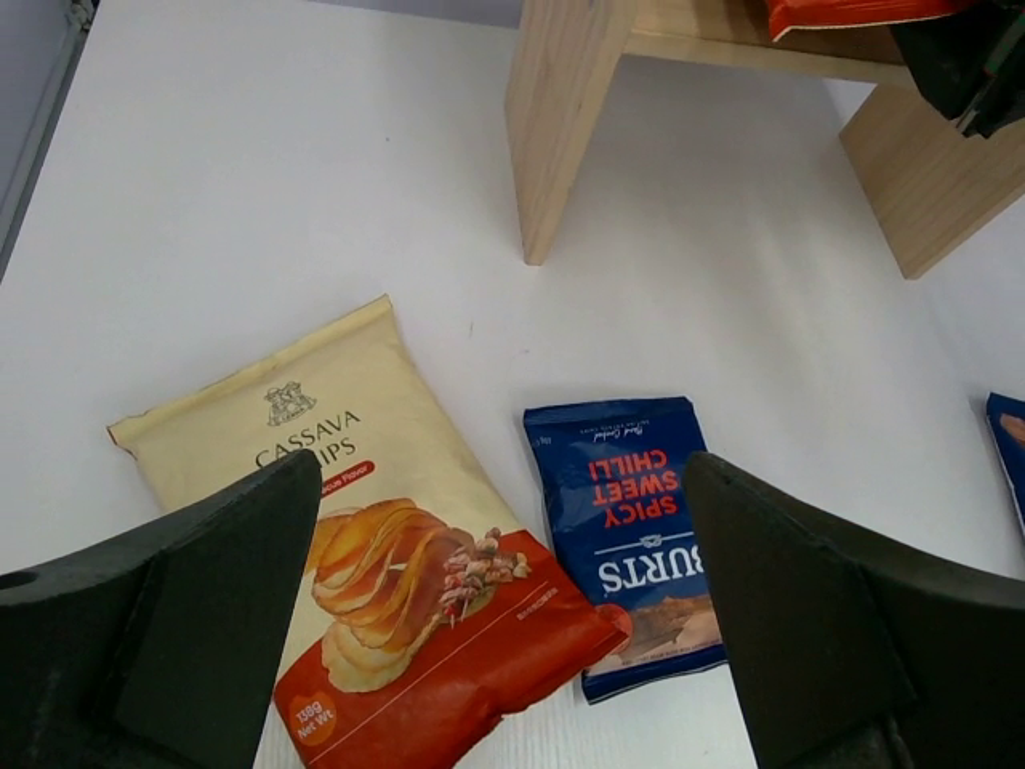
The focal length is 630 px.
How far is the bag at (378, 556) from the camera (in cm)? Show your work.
Actual size ≈ 26.1 cm
Edges: (263, 360), (484, 734)
Size in the image = √((484 - 263)² + (734 - 360)²) = 434 px
Depth = focal length · actual size / size in the image = 630 · 26.1 / 434 = 37.9 cm
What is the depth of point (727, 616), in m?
0.124
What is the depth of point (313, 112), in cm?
56.2
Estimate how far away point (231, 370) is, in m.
0.437
